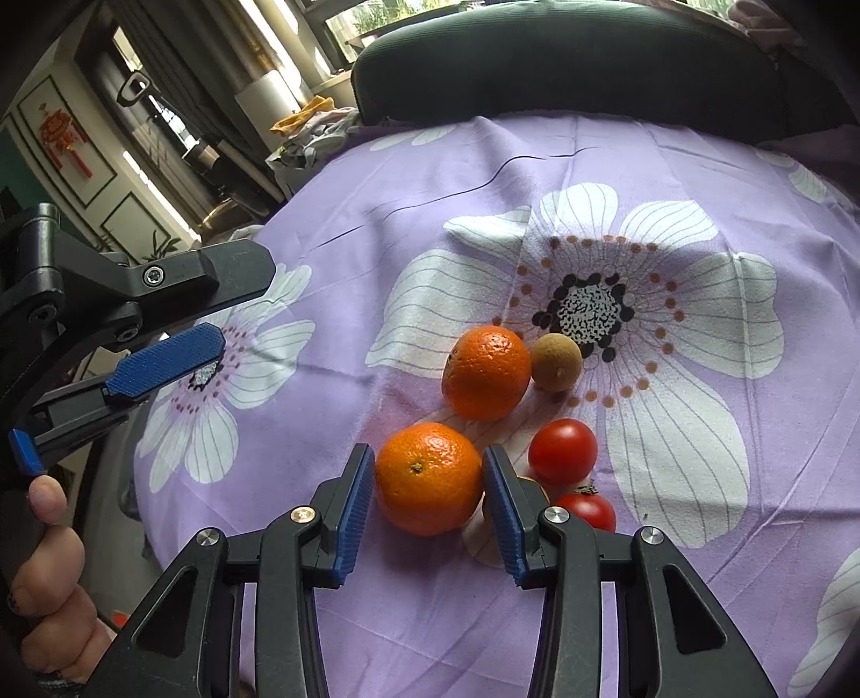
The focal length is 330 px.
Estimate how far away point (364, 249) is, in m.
0.271
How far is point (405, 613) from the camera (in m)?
0.112
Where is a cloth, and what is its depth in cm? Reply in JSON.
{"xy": [285, 126], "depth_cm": 48.7}
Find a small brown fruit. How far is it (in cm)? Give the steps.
Location: (557, 357)
Opposite edges: (555, 332), (558, 391)
Span in the image = √((558 - 555)² + (391 - 332)²) = 59 px
Real span ≈ 2.7 cm
Depth = focal length · real span / span in the image = 330 · 2.7 / 59 = 15.1 cm
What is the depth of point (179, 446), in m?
0.226
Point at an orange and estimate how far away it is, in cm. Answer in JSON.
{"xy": [428, 466], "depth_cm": 11.5}
